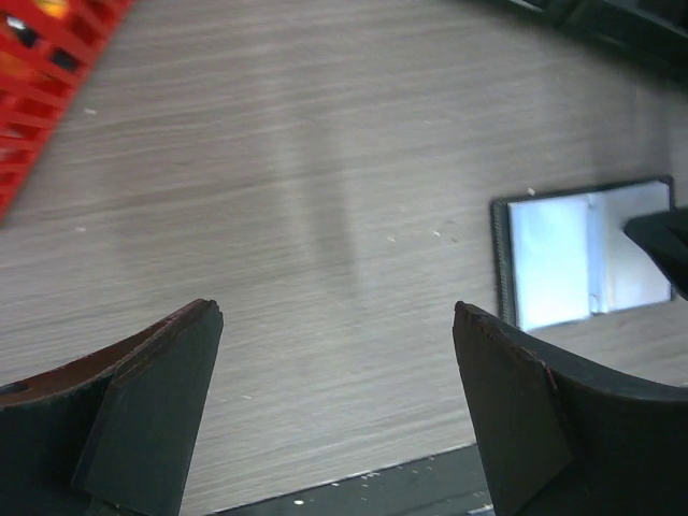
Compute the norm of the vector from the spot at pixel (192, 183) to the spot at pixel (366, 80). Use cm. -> 13.5 cm
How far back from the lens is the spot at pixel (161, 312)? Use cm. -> 27.9 cm
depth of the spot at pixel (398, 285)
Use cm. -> 30.7 cm
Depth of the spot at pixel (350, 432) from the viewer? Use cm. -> 31.5 cm
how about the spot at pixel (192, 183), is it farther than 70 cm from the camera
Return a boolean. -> false
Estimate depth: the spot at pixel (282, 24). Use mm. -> 271 mm
